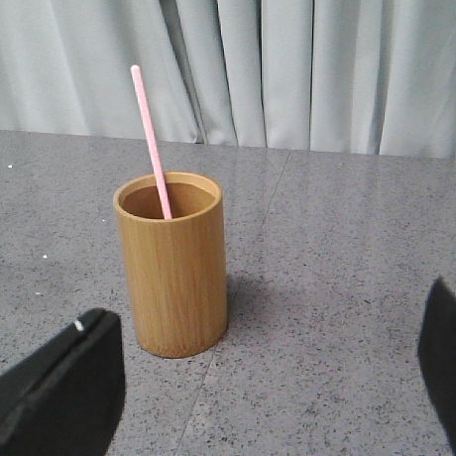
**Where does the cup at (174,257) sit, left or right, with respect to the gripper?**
left

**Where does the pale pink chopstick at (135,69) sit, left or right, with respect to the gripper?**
left

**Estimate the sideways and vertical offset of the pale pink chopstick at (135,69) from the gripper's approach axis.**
10.3cm left, 3.6cm up

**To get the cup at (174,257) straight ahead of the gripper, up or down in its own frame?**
down

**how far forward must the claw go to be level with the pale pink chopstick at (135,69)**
about 30.5cm

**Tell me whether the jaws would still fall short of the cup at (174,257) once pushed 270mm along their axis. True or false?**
false

